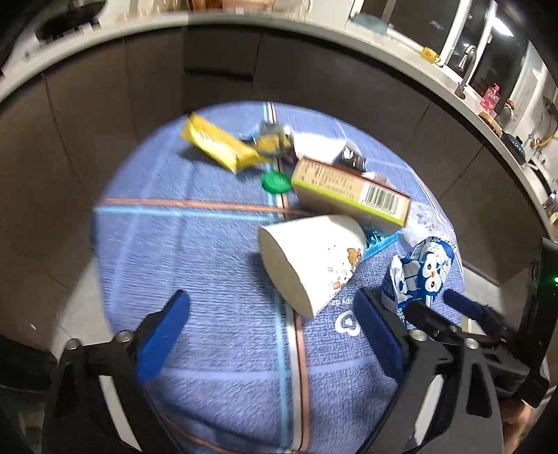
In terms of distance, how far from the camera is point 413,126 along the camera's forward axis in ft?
2.030

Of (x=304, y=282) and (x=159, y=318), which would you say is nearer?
(x=159, y=318)

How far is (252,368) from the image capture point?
0.501ft

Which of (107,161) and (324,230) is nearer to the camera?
(324,230)

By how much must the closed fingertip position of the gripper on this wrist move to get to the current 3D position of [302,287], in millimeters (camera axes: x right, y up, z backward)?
(21, -4, -22)

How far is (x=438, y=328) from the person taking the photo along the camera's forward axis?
11.2 centimetres

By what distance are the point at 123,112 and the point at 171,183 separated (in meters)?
0.614

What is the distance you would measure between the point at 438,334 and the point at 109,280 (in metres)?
0.288

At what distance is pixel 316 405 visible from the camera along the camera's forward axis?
0.139 metres

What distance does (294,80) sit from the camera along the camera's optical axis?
2.113 ft

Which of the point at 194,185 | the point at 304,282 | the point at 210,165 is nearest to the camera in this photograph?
the point at 304,282

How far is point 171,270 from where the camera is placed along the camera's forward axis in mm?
185

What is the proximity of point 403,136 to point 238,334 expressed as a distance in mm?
883

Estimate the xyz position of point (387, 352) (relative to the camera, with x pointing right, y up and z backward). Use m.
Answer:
(0.048, -0.050, -0.072)

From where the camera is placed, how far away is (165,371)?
0.134m

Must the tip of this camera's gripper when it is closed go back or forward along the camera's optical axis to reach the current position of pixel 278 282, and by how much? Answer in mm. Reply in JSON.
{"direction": "forward", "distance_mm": 47}

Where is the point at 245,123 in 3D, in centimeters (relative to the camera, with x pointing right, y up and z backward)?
(-5.1, 20.3, -35.2)

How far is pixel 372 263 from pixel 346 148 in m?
0.165

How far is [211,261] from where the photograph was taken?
0.200m

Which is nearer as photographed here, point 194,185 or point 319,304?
point 319,304

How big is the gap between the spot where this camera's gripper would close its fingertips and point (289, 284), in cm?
3.7

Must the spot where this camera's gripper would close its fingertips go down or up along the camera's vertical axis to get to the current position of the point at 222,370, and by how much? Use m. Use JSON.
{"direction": "down", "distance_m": 0.075}

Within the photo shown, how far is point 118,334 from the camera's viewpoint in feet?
0.216

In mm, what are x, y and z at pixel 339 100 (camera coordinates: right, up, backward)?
(245, 499, -659)

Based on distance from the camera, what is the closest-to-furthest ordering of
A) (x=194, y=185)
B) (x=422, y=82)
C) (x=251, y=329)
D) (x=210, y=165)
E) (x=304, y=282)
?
(x=304, y=282) → (x=251, y=329) → (x=194, y=185) → (x=210, y=165) → (x=422, y=82)

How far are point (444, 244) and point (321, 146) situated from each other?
205mm

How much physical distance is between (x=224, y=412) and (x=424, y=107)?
0.953m
